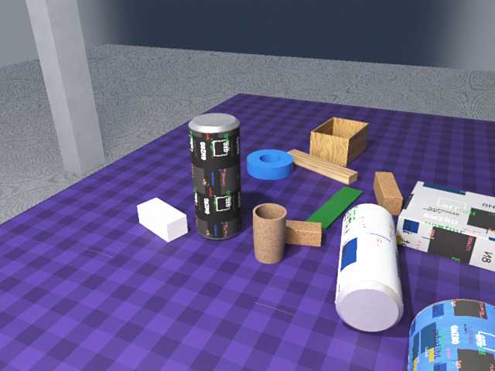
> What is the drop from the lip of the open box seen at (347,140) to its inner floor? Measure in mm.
~44 mm.
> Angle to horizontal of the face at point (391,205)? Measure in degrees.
~90°.
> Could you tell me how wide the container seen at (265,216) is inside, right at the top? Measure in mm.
~29 mm.
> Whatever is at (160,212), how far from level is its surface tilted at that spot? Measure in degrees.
~0°.
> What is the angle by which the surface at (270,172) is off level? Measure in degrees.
~90°.
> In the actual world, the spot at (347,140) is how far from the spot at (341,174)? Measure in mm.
~62 mm.
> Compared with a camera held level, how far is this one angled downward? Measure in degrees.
~27°.
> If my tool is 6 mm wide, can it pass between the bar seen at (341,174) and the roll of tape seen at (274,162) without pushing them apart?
Yes.
